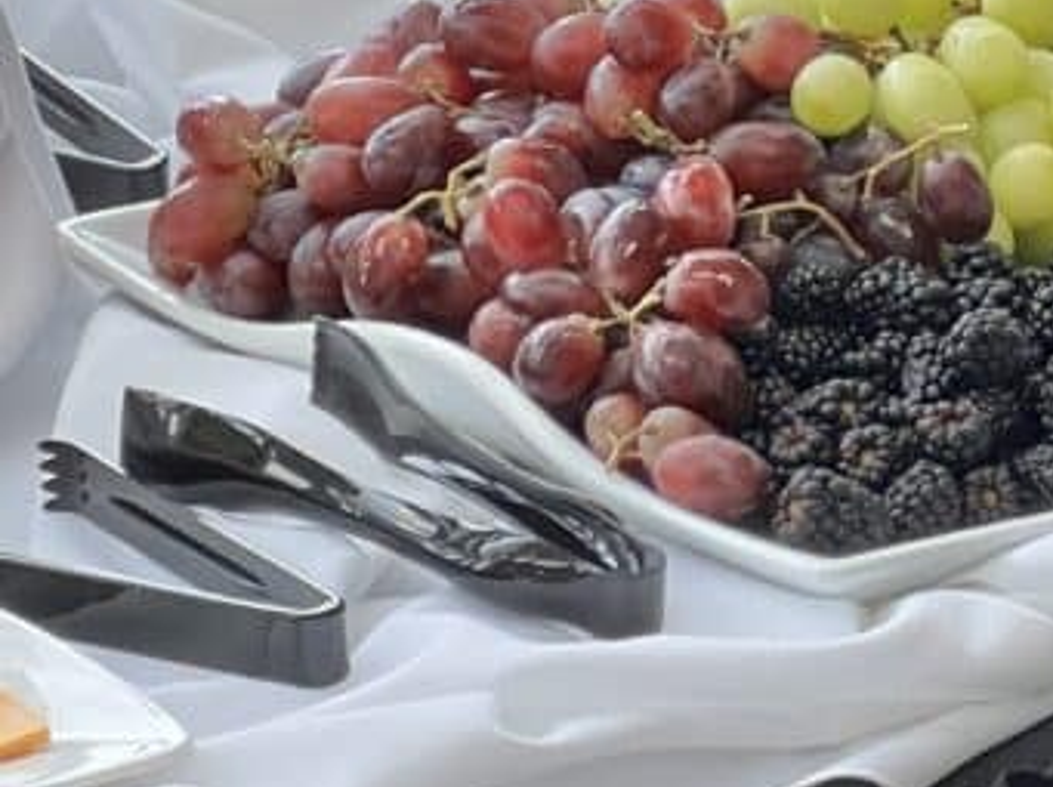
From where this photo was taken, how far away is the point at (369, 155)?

Roughly 182.6 cm from the viewpoint.

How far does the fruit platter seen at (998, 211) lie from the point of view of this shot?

I'd estimate 181.8 cm.

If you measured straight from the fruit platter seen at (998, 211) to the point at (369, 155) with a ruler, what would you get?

approx 16.4 cm

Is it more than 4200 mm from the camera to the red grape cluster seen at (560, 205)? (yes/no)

No.

